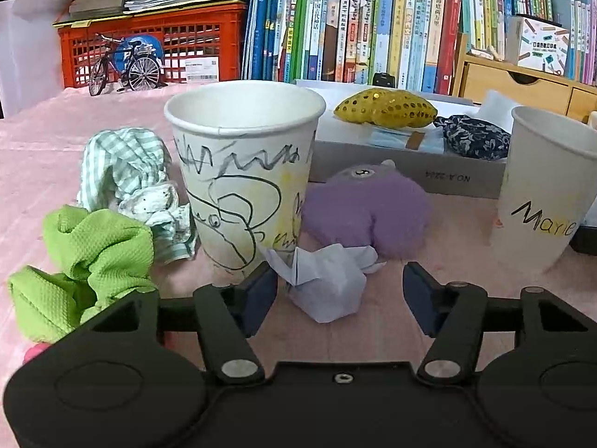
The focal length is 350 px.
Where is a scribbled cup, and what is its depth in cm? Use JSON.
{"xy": [246, 171], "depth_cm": 13.3}
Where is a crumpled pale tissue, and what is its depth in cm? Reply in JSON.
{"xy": [326, 280], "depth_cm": 14.4}
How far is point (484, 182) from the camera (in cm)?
26.2
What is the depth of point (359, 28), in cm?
54.9
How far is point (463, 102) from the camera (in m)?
0.454
